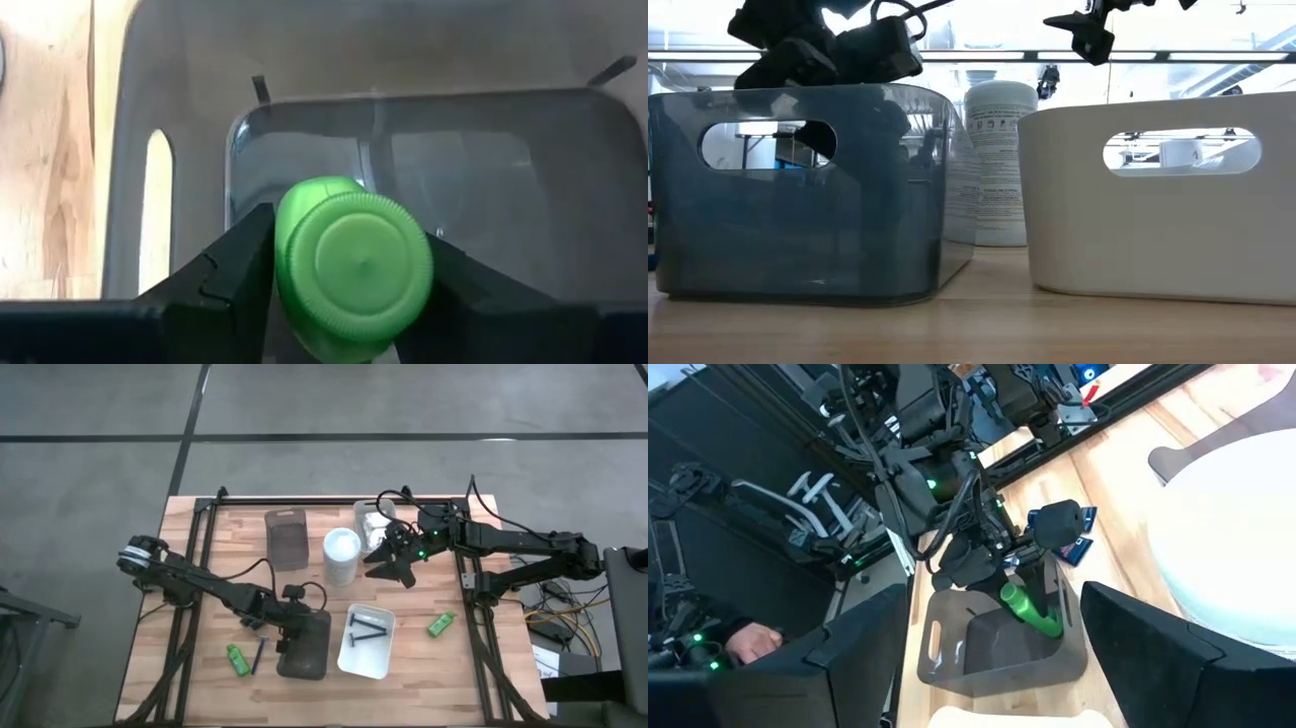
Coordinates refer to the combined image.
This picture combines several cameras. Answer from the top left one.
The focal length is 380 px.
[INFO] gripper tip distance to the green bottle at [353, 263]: 0.045 m
